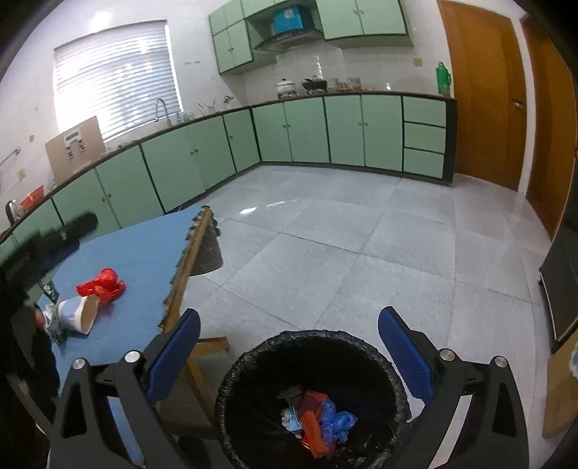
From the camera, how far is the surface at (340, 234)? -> 1.177 m.
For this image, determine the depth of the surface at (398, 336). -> 0.084 m.
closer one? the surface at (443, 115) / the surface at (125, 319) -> The surface at (125, 319).
